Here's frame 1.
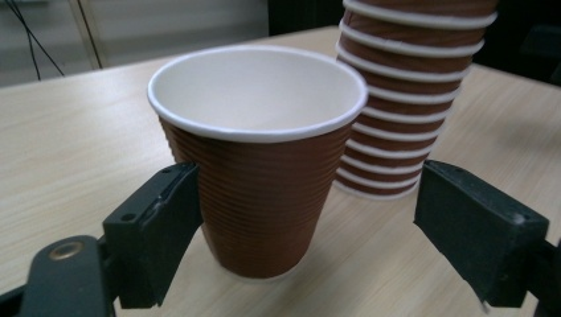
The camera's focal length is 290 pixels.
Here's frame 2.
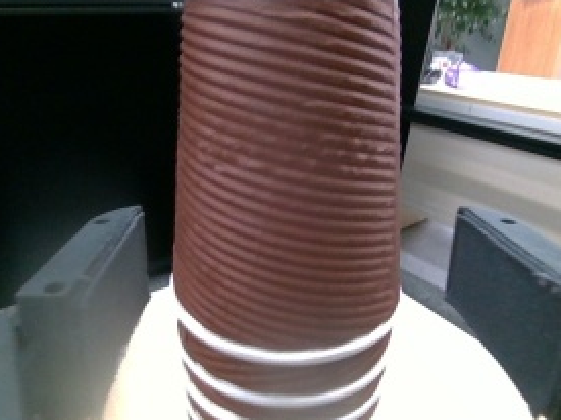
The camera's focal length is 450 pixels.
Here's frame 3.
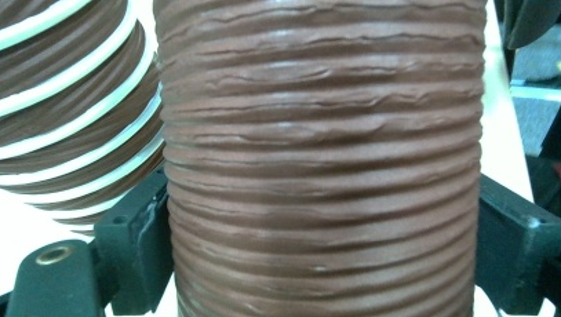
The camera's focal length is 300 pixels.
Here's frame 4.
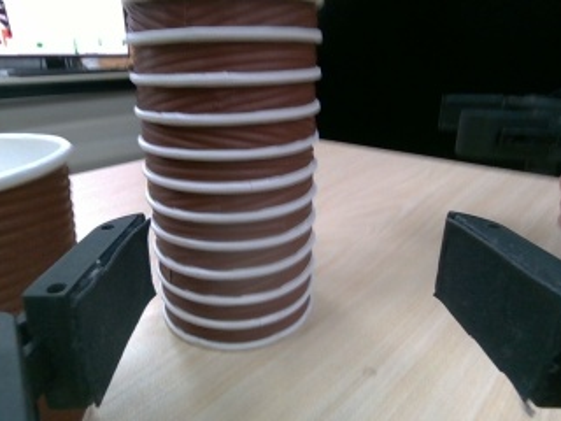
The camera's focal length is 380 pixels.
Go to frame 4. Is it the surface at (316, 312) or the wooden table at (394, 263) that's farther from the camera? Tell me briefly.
The wooden table at (394, 263) is deeper.
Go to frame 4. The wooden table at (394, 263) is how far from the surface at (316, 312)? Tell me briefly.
Best guess: 3.2 in.
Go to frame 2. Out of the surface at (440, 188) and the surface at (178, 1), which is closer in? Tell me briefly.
Going with the surface at (178, 1).
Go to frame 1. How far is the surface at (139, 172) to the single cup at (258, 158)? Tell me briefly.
It's about 6.8 in.
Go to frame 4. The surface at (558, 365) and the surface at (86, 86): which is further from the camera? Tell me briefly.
I'd go with the surface at (86, 86).
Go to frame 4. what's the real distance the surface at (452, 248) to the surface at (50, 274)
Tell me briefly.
~3.5 in
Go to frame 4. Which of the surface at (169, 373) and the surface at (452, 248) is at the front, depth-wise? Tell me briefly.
The surface at (452, 248) is the nearer one.
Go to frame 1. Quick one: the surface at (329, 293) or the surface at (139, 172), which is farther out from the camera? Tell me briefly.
The surface at (139, 172) is farther.
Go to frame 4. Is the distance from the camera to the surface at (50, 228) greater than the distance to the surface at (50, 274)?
yes
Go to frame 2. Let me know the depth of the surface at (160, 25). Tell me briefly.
Roughly 48.0 in.
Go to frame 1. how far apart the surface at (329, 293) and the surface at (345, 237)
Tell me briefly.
Close to 1.7 in.
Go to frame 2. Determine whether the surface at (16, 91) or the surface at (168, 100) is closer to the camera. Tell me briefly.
Should be the surface at (16, 91).
